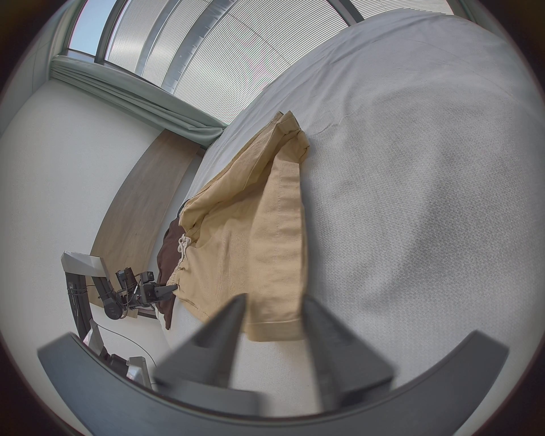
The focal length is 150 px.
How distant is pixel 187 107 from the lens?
922mm

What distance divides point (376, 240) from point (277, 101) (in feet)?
1.72

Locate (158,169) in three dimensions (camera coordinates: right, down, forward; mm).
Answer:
(-890, -385, 949)

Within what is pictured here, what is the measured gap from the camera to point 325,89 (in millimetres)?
226

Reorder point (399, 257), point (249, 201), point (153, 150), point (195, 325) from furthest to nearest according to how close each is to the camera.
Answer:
point (153, 150) → point (195, 325) → point (249, 201) → point (399, 257)

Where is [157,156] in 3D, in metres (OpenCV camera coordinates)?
(-0.930, -0.510, 0.963)

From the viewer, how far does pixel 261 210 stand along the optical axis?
122mm

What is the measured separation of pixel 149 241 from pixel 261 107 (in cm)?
101.4

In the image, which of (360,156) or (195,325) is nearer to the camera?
(360,156)

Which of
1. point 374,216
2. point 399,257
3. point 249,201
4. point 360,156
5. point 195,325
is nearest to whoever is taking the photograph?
point 399,257

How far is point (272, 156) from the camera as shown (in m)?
0.17

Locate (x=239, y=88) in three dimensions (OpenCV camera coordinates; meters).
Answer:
(-0.245, -0.991, 0.887)

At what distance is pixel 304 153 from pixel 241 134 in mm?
491

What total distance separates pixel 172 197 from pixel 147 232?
32.2 cm

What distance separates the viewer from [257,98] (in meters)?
0.77

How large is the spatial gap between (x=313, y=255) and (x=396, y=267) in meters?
0.07

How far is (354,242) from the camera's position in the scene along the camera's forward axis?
10.4 cm

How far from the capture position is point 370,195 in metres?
0.11

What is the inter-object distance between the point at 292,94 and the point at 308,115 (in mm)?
209

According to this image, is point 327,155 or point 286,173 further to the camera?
point 327,155

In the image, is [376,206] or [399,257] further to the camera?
[376,206]

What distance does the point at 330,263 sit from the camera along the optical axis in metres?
0.11

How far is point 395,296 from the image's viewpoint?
0.07 m
